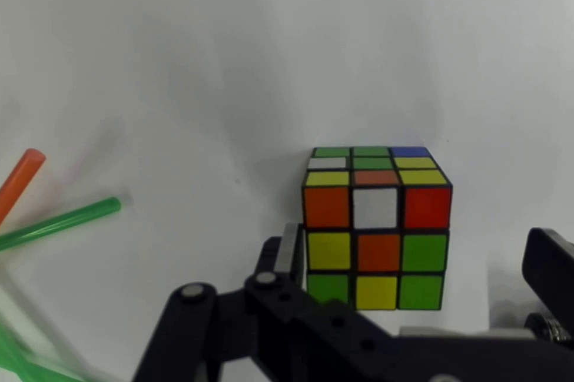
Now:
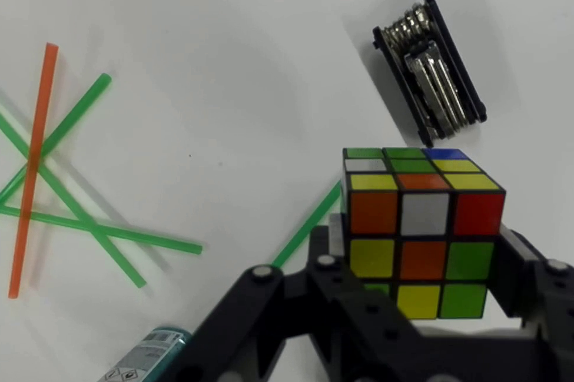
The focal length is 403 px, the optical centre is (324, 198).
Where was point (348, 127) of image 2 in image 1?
hidden
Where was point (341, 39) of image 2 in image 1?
[479, 284]
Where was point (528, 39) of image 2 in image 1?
out of view
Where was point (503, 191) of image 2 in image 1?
moved
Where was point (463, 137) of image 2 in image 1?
out of view
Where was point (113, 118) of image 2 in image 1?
[106, 251]
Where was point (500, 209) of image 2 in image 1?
moved
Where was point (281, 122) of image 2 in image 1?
hidden
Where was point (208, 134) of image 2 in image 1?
hidden
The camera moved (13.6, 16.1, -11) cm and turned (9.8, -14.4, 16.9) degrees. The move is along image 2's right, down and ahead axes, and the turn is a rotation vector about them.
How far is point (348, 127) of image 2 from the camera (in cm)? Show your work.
Match in image 1: hidden, so can't triangulate
Depth: about 30.4 cm
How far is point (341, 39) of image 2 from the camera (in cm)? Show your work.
Match in image 1: (479, 284)
Lens distortion: small
Without the rotation = (479, 284) rotated by (-9.8, 14.4, -16.9) degrees = (656, 302)
Shift in x = 656 - 341 = 315 px
Pixels from centre = 656 - 324 = 332 px
Depth = (focal length * move right - pixels from centre * move ahead) / shift = (403 * 13.6 - 332 * (-11)) / 315 = (5480.8 - (-3652)) / 315 = 9132.8 / 315 = 29.0 cm
